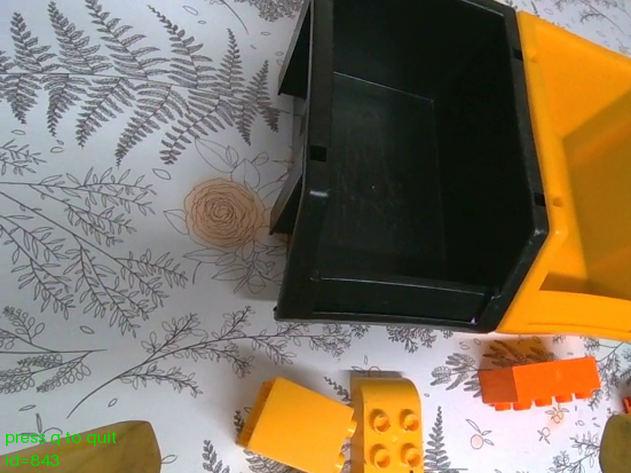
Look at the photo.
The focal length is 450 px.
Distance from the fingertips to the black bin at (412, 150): 233 mm.
